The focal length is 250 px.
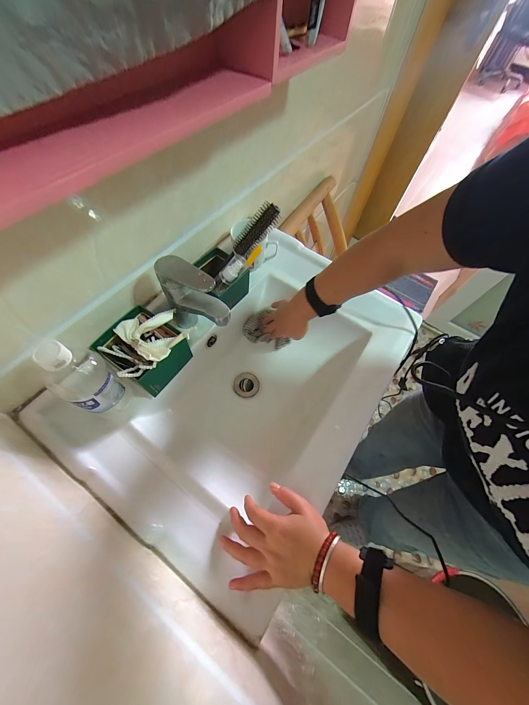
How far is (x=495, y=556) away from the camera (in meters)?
0.421

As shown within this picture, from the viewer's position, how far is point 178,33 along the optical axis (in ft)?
0.682

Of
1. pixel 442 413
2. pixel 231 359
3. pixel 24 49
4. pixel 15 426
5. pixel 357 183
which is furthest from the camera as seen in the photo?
pixel 357 183

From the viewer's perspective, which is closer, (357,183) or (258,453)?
(258,453)

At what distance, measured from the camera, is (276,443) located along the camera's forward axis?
1.712 ft

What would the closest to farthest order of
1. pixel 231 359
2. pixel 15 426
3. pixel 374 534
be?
pixel 15 426 → pixel 231 359 → pixel 374 534

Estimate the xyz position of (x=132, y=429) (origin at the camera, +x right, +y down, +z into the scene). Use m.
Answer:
(-0.215, 0.125, 0.415)

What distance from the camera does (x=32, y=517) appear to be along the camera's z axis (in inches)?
8.91

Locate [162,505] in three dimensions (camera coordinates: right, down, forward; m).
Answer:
(-0.144, 0.217, 0.360)

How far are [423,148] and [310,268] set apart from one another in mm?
1433

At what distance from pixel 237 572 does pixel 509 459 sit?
328 mm

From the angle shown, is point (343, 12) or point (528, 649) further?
point (343, 12)

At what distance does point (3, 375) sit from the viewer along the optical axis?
345mm

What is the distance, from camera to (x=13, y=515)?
0.700 feet

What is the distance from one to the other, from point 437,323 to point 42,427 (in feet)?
5.901

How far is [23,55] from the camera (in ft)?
0.553

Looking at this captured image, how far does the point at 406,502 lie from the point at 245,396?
44.7 centimetres

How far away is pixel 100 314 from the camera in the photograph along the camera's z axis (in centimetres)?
41.8

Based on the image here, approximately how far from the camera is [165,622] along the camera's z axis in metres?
0.229

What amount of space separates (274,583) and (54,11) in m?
0.540

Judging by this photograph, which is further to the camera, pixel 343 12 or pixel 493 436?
pixel 343 12

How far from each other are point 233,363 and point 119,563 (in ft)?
1.333

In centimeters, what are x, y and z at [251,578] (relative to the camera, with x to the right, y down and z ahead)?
(-1.6, 28.1, 31.7)
